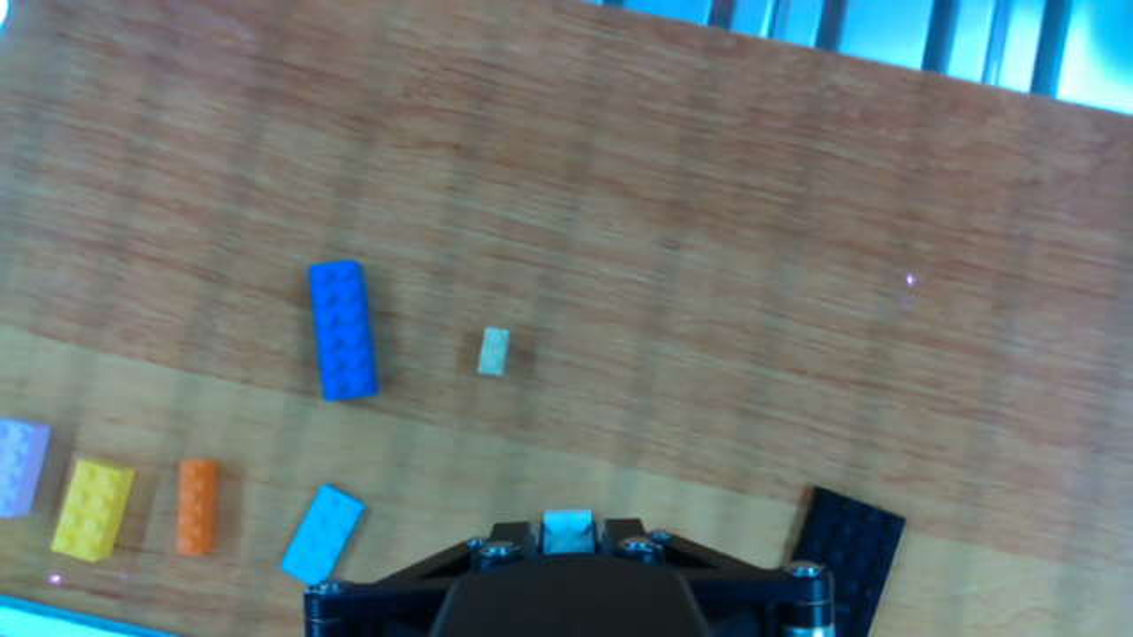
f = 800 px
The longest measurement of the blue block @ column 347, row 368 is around 4.8 centimeters.
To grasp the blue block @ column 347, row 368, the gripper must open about 1.8 centimeters.
